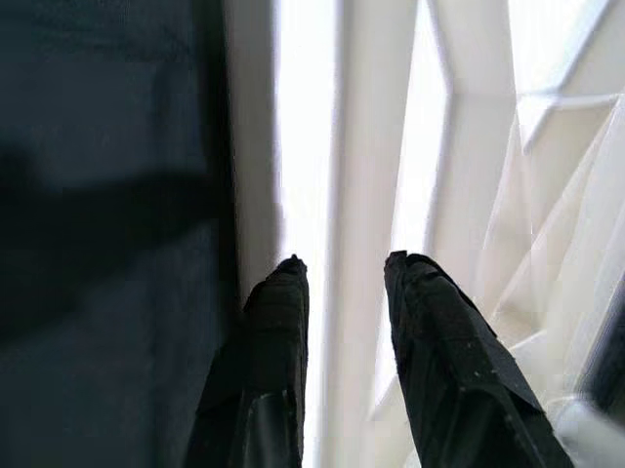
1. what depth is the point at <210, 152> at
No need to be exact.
5 inches.
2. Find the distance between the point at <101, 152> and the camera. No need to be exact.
5 inches.
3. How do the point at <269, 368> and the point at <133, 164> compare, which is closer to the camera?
The point at <269, 368>.
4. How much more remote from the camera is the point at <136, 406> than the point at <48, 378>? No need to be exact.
1 inch.
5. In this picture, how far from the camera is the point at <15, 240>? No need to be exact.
4 inches.
